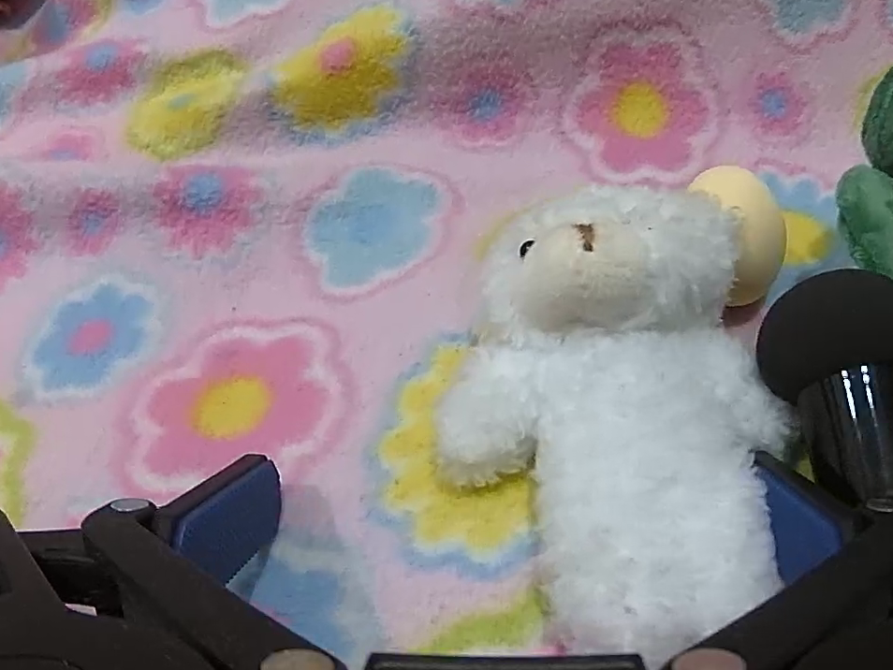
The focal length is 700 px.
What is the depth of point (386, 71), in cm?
24.9
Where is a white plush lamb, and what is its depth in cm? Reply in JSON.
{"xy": [622, 383], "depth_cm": 13.0}
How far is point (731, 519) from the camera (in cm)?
11.1
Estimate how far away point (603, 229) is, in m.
0.134
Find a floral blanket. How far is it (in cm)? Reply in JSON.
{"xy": [314, 65], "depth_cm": 24.8}
